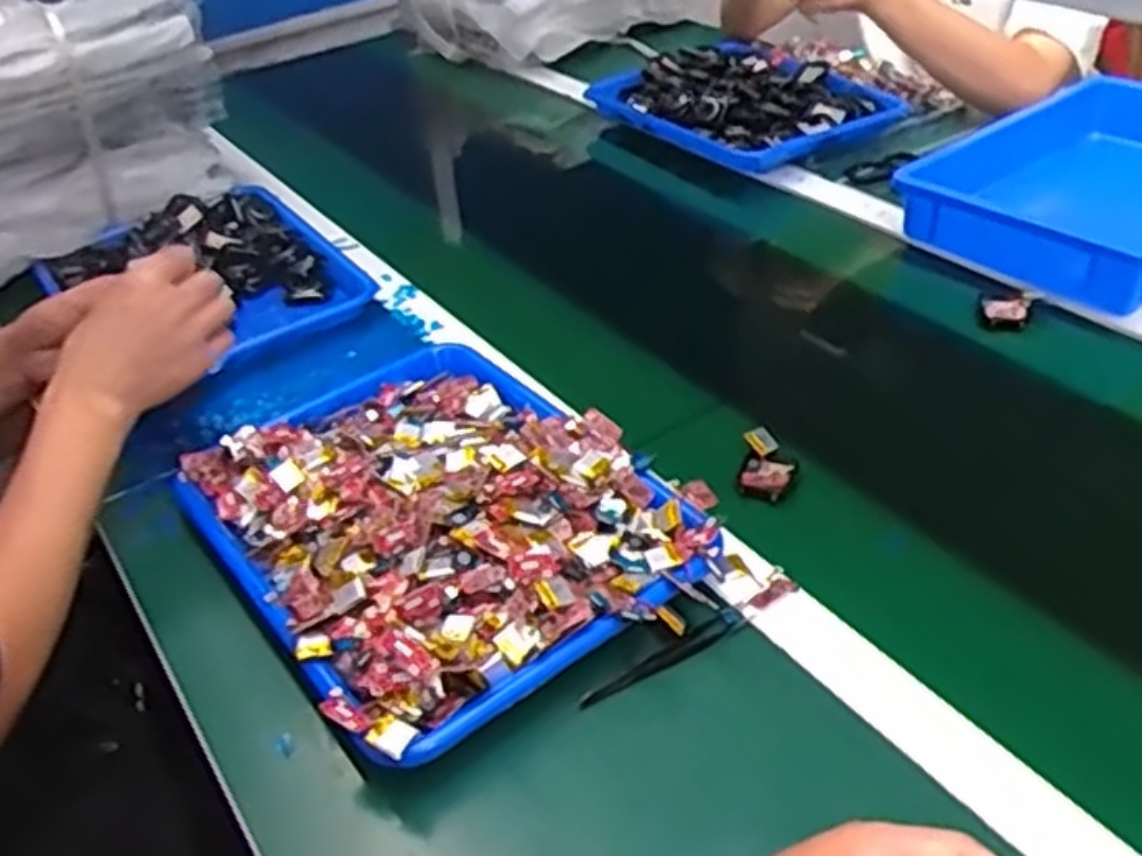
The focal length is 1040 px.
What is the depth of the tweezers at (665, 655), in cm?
60.5
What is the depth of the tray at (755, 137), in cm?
124.2
